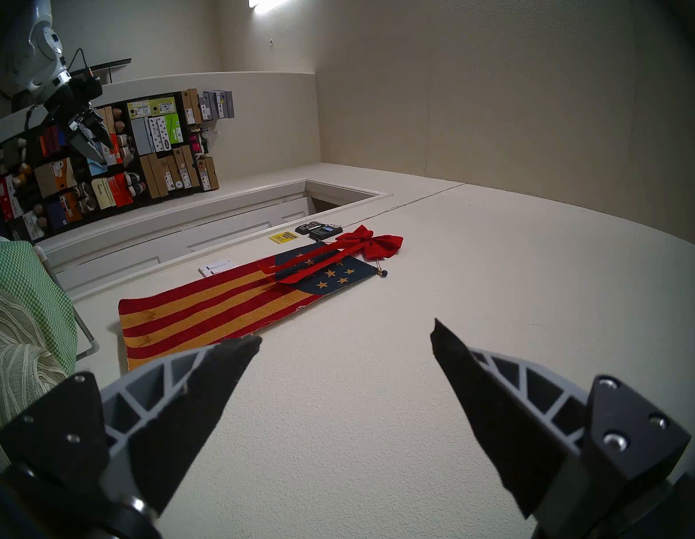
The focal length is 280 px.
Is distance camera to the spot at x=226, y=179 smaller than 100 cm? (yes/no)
No
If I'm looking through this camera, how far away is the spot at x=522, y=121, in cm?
150.0
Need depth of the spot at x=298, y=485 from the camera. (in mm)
372
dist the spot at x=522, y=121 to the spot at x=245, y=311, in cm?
181.8
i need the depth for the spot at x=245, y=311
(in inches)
29.0
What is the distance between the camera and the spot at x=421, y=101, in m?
1.936
